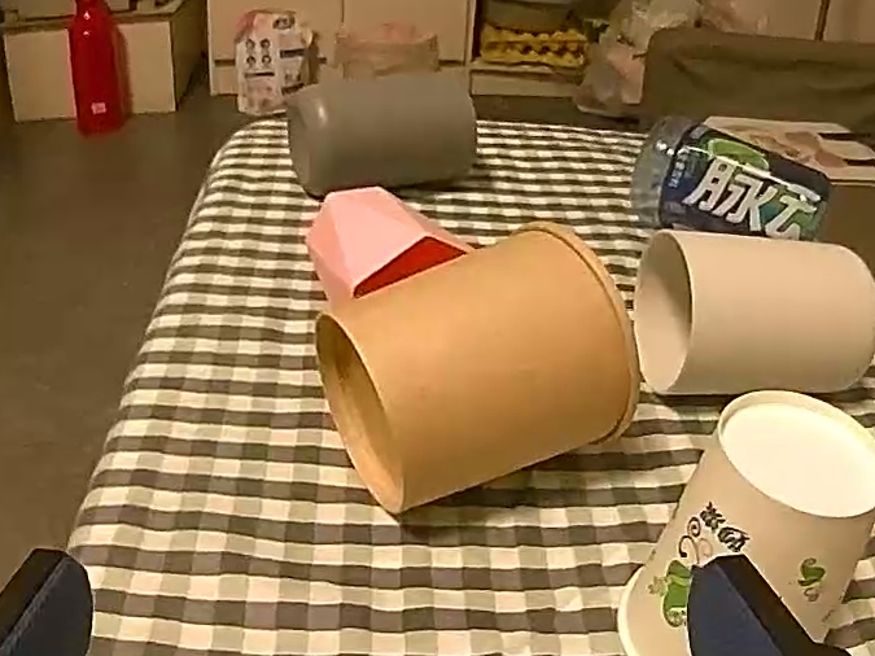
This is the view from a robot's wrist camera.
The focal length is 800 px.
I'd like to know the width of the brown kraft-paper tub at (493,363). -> The brown kraft-paper tub at (493,363): about 7.1 centimetres.
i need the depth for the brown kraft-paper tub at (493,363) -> The camera is 24.0 centimetres from the brown kraft-paper tub at (493,363).
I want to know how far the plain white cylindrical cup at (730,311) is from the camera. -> The depth is 29.2 centimetres.
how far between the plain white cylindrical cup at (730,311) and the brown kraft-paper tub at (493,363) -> They're about 11.6 centimetres apart.
